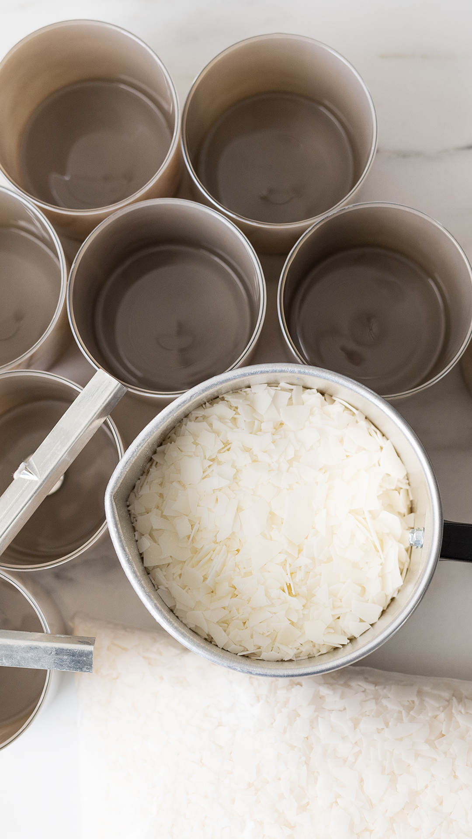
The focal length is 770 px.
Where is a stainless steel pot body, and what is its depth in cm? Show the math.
Location: (380, 419)
Endpoints: (105, 497), (440, 528)
Size in the image = sqrt((440 - 105)^2 + (528 - 497)^2) = 336 px
Real size: about 14.1 cm
Distance = focal length * real size / size in the image = 770 * 14.1 / 336 = 32.3 cm
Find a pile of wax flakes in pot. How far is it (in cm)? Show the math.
Location: (275, 522)
Endpoints: (151, 459), (400, 585)
Size in the image = sqrt((400 - 151)^2 + (585 - 459)^2) = 279 px
Real size: about 12.7 cm
Distance = focal length * real size / size in the image = 770 * 12.7 / 279 = 35.1 cm
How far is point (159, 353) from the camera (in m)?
0.436
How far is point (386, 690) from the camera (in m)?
0.392
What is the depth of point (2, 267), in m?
0.453
